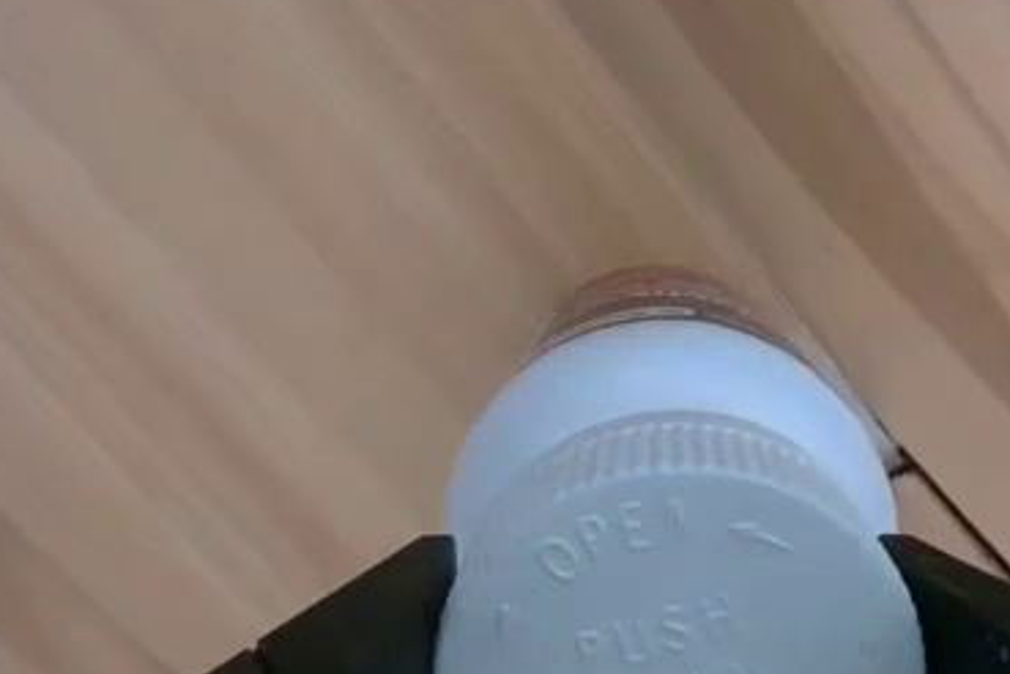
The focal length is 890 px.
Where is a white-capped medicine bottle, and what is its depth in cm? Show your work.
Pixel: (674, 647)
Edges: (458, 568), (913, 604)
Span in pixels = sqrt((913 - 458)**2 + (604 - 568)**2) = 456 px
Physical span ~ 4.6 cm
Depth = focal length * physical span / span in pixels = 890 * 4.6 / 456 = 9.0 cm
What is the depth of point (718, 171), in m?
0.253
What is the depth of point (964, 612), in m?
0.084
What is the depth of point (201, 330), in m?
0.222
